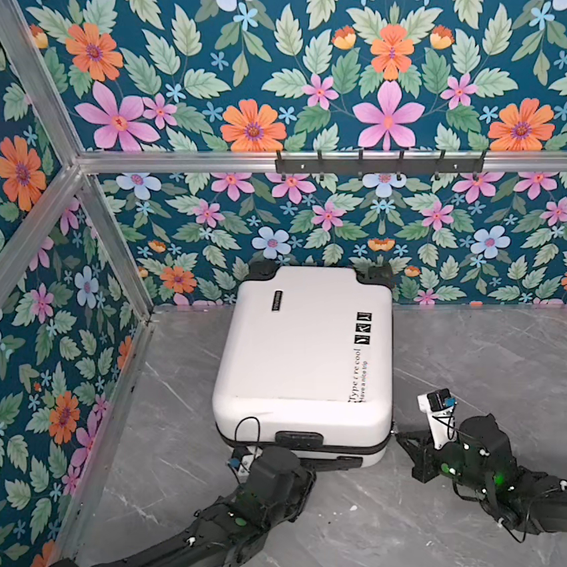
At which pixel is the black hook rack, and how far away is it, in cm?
(319, 165), 93.6 cm
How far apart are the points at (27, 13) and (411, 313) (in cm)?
90.7
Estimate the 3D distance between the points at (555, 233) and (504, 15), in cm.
47.3
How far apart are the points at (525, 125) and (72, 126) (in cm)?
84.2
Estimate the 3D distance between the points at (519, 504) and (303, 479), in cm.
30.0
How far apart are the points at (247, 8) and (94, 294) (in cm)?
64.3
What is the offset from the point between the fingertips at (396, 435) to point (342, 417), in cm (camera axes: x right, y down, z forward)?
-9.5, -4.4, -7.9
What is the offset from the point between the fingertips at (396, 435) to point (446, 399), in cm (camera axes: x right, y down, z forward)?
7.0, -7.5, -10.3
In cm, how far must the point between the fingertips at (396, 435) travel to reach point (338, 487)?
16.1
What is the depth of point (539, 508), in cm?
62.7
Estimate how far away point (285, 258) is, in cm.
114.4
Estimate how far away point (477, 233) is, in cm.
109.5
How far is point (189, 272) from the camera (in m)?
1.176
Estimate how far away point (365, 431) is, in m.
0.816
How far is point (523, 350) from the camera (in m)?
1.143
